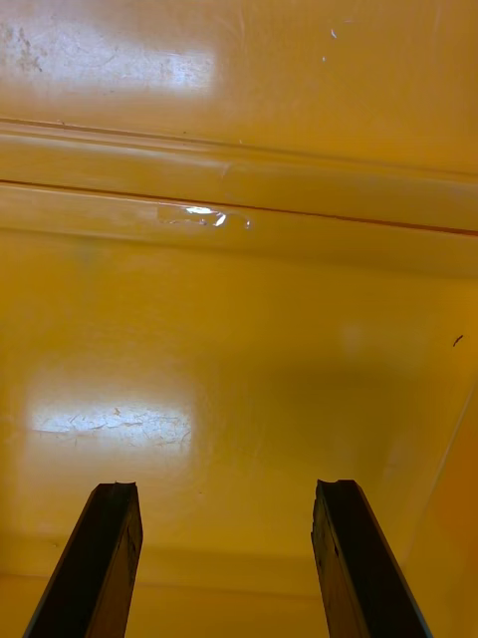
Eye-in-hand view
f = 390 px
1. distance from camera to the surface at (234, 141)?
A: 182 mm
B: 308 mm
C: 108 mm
A
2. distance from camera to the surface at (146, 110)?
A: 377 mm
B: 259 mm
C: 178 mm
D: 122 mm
C
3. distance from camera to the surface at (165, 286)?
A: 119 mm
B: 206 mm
B
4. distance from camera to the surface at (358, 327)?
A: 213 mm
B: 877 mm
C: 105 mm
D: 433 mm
A
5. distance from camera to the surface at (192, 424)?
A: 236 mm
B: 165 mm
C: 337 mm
A
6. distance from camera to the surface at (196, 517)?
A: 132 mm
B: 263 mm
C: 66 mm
B
